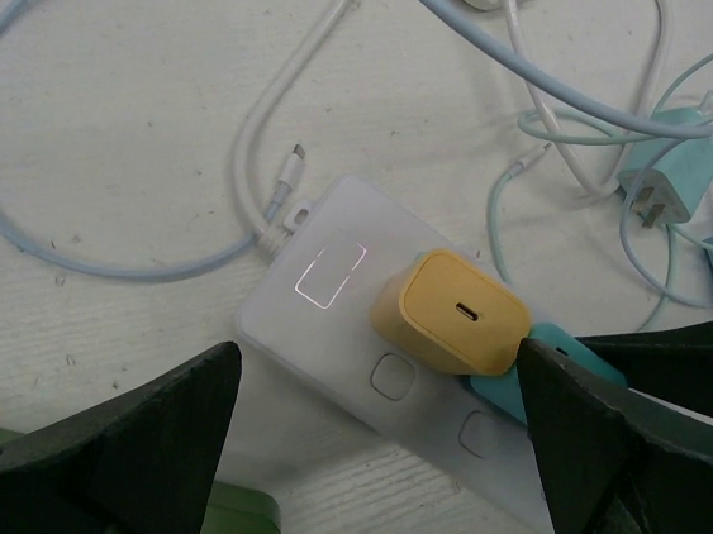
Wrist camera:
Suppose a caption reads 'the white power strip at x=304, y=314 appears on the right side of the yellow plug at x=442, y=310'. Is the caption correct? Answer in JSON.
=> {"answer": "no"}
In a horizontally flipped copy of this photo, which side of the white power strip at x=304, y=314 would the yellow plug at x=442, y=310 be on: left or right? Answer in JSON.
=> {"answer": "left"}
